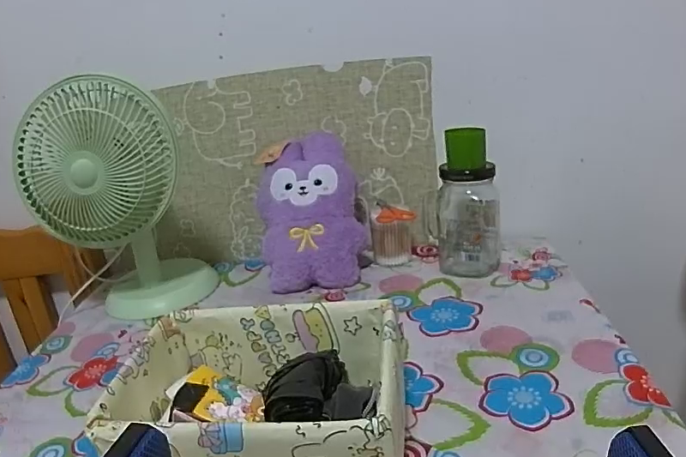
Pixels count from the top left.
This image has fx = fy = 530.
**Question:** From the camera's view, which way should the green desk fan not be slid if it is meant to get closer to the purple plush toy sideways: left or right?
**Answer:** Left

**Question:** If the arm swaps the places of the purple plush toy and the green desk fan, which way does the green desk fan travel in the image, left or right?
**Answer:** Right

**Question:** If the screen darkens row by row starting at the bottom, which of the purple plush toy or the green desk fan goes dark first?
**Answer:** The purple plush toy

